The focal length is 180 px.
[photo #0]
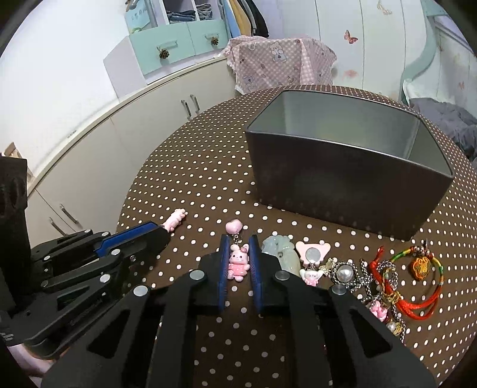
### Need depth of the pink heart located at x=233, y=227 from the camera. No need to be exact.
Estimated at 0.13m.

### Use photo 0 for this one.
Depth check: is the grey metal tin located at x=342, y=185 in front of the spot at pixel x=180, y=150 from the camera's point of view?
Yes.

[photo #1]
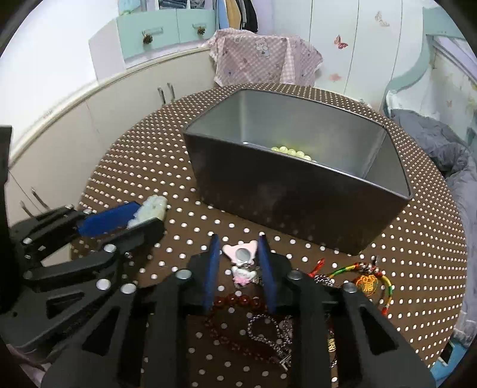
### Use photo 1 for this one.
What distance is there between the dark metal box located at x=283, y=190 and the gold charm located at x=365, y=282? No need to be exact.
Roughly 0.09m.

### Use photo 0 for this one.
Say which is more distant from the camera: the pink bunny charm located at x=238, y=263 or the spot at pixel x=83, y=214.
The spot at pixel x=83, y=214 sits farther back.

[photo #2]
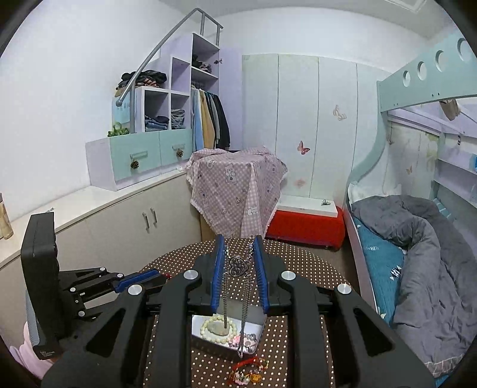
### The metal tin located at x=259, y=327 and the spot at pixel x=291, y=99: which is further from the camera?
The spot at pixel x=291, y=99, I'd say.

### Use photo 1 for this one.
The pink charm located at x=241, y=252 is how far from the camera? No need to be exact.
About 0.12m from the camera.

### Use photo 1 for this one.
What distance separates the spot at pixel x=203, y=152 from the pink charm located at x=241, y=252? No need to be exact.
0.07m or so.

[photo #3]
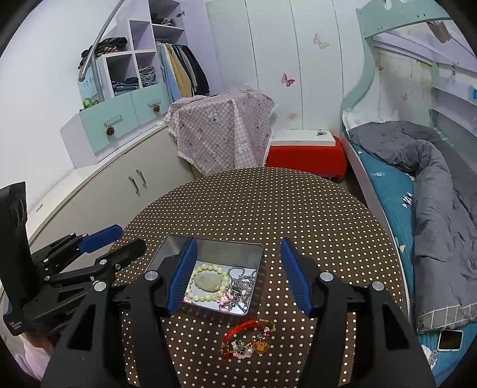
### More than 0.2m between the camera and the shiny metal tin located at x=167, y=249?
Yes.

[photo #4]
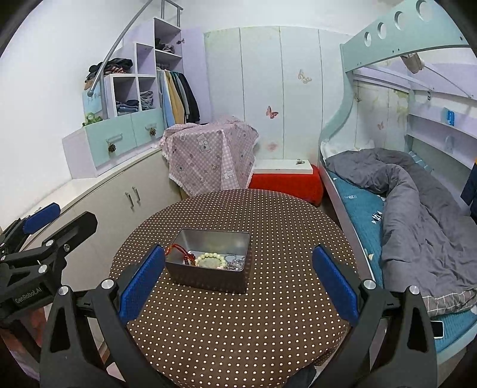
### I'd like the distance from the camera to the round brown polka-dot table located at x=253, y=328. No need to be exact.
Looks like 0.23m.

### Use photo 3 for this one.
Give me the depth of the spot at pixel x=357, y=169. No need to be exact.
Estimated at 1.07m.

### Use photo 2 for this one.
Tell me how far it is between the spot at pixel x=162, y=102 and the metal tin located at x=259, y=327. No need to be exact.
It comes to 1.33m.

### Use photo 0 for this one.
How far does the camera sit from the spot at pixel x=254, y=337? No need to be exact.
It's 0.08m away.

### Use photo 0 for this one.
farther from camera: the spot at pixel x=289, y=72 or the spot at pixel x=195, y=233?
That would be the spot at pixel x=289, y=72.

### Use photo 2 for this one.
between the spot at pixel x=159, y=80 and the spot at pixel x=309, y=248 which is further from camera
The spot at pixel x=309, y=248 is the farther one.

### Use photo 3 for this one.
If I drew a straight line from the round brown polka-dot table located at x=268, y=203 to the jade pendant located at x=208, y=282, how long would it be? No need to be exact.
It comes to 0.20m.

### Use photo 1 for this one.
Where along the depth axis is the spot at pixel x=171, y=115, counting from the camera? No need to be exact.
Estimated at 0.27m.

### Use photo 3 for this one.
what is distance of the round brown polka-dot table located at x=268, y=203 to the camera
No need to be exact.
Depth: 0.38m.

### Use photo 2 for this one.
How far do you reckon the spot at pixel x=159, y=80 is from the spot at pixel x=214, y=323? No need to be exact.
I get 1.30m.

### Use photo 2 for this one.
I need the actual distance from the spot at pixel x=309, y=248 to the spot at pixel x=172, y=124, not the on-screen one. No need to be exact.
Straight line: 1.56m.

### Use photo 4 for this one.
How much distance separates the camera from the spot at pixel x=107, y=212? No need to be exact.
I'd estimate 0.76m.

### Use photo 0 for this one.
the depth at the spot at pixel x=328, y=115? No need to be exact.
0.15m, roughly.

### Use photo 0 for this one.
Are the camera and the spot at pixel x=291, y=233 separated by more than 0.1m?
Yes.

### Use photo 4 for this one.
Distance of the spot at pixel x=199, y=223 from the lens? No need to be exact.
That's 0.48m.

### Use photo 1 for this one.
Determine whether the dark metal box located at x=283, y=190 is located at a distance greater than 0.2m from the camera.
No.

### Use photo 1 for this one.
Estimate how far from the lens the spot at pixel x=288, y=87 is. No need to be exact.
Its depth is about 0.35m.

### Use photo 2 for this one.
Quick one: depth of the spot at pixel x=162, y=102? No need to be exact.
1.09m from the camera.

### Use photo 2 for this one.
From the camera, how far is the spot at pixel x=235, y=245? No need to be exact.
It's about 0.55m away.

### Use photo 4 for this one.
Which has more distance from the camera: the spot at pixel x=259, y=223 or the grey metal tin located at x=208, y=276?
It would be the spot at pixel x=259, y=223.

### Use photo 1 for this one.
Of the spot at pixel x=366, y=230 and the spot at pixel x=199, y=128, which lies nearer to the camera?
The closer one is the spot at pixel x=366, y=230.

